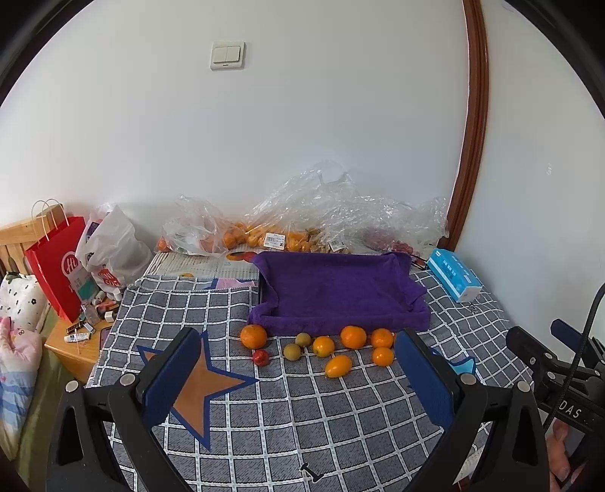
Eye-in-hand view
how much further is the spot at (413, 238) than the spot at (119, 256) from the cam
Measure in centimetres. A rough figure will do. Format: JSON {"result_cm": 16}
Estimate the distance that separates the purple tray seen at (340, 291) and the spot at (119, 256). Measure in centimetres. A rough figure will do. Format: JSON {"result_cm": 58}
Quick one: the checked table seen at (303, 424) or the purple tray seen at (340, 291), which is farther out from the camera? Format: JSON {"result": "purple tray"}
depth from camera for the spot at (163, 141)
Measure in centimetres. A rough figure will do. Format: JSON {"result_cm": 50}
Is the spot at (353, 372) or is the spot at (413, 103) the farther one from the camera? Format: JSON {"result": "spot at (413, 103)"}
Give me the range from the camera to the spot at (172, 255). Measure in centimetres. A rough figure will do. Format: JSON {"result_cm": 53}
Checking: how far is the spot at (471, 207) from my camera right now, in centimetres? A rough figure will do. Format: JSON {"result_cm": 64}
